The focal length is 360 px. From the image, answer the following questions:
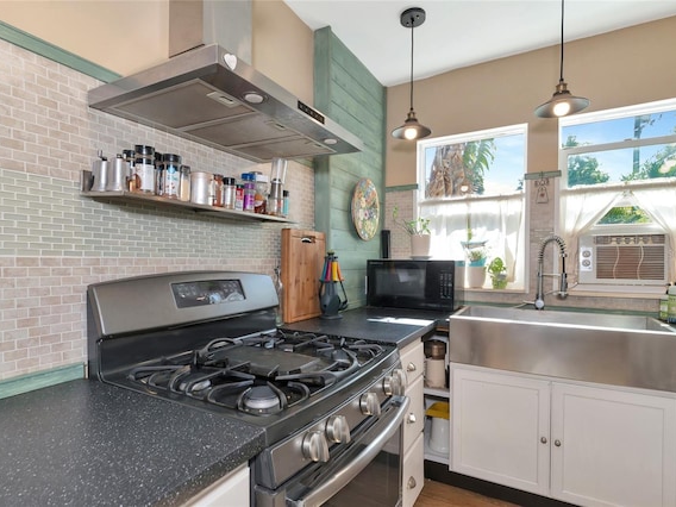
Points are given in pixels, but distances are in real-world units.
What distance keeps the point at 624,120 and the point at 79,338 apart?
123 inches

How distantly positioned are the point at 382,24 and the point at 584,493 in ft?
8.82

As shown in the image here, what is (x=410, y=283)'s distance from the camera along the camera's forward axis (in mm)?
2508

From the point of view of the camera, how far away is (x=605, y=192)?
2.40 metres

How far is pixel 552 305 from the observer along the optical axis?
2456 millimetres

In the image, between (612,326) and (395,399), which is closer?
(395,399)

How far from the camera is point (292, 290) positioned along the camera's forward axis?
6.30ft

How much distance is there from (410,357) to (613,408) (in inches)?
36.7

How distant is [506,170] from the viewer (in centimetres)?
270

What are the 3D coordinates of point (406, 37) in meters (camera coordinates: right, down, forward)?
(0.43, -1.37, 2.33)

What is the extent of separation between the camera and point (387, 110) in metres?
3.05

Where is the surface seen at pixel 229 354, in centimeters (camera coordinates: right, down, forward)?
(-39, 36, 130)

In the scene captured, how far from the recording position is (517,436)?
1865 millimetres

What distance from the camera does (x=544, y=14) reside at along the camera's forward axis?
7.06 feet

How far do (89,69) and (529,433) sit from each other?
2.36 metres

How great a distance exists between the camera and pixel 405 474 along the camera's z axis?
5.44 feet

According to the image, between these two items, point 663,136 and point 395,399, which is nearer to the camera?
point 395,399

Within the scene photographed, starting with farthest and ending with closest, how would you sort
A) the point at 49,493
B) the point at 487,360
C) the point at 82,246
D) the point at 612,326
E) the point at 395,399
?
the point at 612,326
the point at 487,360
the point at 395,399
the point at 82,246
the point at 49,493

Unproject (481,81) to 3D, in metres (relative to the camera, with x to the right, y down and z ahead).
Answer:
(1.05, -1.26, 2.71)

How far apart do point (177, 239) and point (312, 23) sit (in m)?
1.60

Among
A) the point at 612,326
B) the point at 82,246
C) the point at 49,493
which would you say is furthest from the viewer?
the point at 612,326

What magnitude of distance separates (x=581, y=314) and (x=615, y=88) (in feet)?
4.72

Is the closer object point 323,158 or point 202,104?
point 202,104
